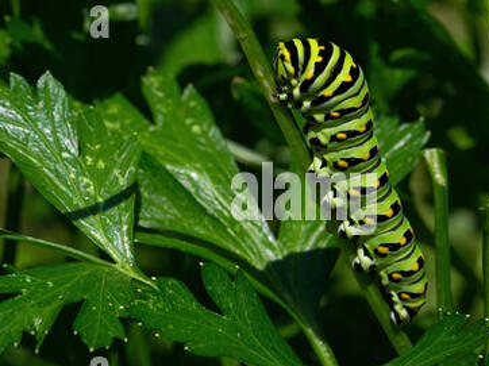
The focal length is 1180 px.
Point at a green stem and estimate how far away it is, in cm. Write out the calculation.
Pixel: (441, 228)
Edges: (436, 149), (442, 315)
Span in the image = √((442 − 436)² + (315 − 149)²) = 166 px
Actual span ≈ 2.2 cm
Distance from the camera = focal length × actual span ÷ span in the image = 1180 × 2.2 ÷ 166 = 15.6 cm
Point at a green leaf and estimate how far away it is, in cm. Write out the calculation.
Pixel: (208, 199)
Edges: (119, 96), (316, 323)
Span in the image = √((316 − 119)² + (323 − 96)²) = 301 px
Actual span ≈ 4.3 cm
Distance from the camera = focal length × actual span ÷ span in the image = 1180 × 4.3 ÷ 301 = 16.9 cm
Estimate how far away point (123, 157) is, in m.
0.158
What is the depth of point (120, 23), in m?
0.198
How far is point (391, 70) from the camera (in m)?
0.193
